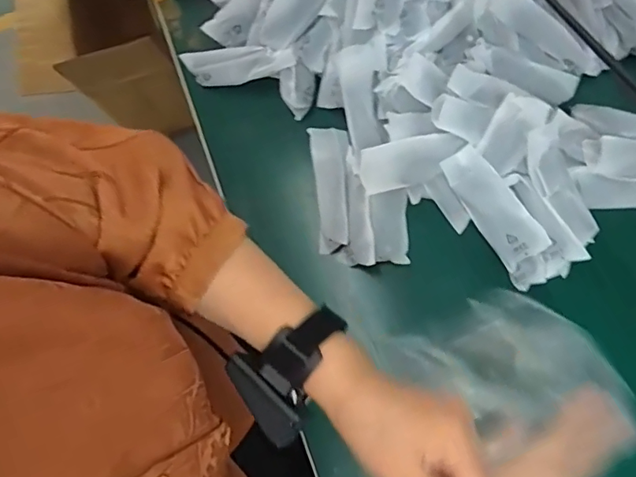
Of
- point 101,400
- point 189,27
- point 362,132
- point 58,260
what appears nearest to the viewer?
point 101,400

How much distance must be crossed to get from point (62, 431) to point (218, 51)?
22.03 inches

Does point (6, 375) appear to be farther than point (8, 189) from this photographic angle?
No

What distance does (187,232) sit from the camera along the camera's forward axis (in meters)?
0.349

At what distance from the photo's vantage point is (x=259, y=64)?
66.1 centimetres

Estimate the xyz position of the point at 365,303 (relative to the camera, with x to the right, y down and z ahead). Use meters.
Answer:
(0.060, 0.077, 0.600)

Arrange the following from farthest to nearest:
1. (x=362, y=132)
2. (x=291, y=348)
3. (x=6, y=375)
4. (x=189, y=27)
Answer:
(x=189, y=27), (x=362, y=132), (x=291, y=348), (x=6, y=375)

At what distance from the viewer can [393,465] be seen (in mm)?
311

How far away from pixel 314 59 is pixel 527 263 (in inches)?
14.61

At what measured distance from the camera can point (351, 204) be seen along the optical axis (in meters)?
0.583

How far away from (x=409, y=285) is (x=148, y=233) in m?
0.350

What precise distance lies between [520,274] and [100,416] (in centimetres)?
43.9

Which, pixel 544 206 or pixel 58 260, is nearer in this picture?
pixel 58 260

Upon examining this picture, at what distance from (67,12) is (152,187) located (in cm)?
139.4

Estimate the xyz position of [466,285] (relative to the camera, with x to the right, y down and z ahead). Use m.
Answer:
(0.177, 0.056, 0.571)

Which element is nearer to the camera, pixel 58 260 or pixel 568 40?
pixel 58 260

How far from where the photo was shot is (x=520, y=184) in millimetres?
552

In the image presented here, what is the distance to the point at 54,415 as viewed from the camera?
0.235 metres

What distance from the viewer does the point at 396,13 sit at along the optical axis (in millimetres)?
576

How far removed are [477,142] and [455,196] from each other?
6.8cm

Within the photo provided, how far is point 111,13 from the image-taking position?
4.686ft

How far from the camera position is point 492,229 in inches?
21.37

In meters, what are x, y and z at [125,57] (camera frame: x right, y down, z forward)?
(-0.453, -0.440, 1.274)
